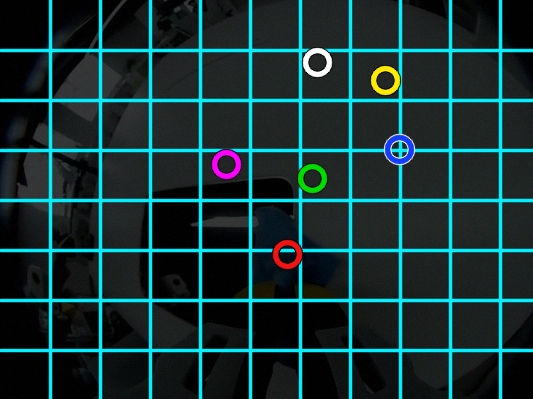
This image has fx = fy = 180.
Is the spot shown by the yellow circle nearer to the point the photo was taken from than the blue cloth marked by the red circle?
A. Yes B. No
B
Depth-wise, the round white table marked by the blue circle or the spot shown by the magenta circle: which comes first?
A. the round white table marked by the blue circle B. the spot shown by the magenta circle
A
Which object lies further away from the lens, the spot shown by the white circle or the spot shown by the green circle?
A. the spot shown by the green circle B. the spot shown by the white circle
B
